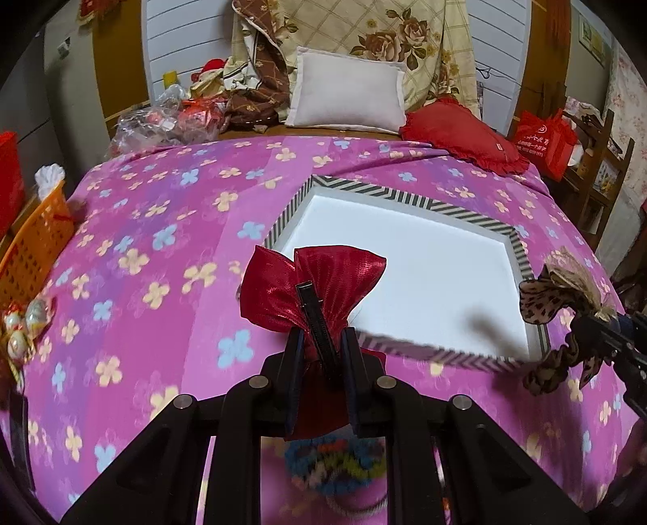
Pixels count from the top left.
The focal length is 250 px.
- How far away does the tray near (x=477, y=218) sit from the point where this was shot?
- Depth: 31.4 cm.
- How far away does the red bow near (x=311, y=282) sit from the point where this was shot?
- Approximately 10.9 cm.
- how far away is the red bow near (x=311, y=282) from the spot at pixel (x=329, y=166)
- 35.3 cm
- Between the tray near (x=477, y=218) and the bed near (x=141, y=242), how far is it?
- Roughly 49.1 cm.
- Estimate how far from the lens the spot at pixel (x=145, y=205) is.
- I'd say 36.6 cm.
